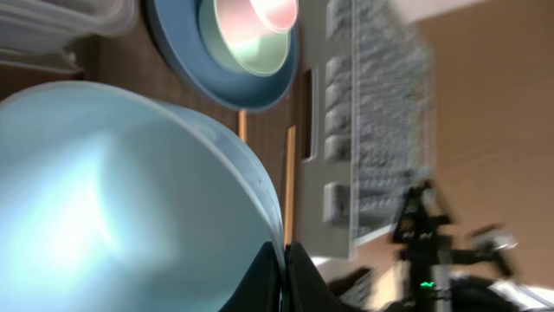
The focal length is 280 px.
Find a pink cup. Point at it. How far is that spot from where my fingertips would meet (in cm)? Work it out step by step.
Where the fingertips would meet: pixel (276, 256), depth ≈ 9.5 cm
Pink cup: pixel (251, 18), depth ≈ 27.4 cm
Forward = object depth - fingertip depth = 27.4 - 9.5 = 17.9 cm
Right of the fingertips ≈ -2.6 cm
Down from the fingertips ≈ -16.8 cm
Distance = sqrt(forward^2 + right^2 + down^2) = sqrt(17.9^2 + (-2.6)^2 + (-16.8)^2) = 24.7 cm
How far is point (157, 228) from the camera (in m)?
0.139
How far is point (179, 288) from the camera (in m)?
0.135
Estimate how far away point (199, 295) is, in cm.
13.3
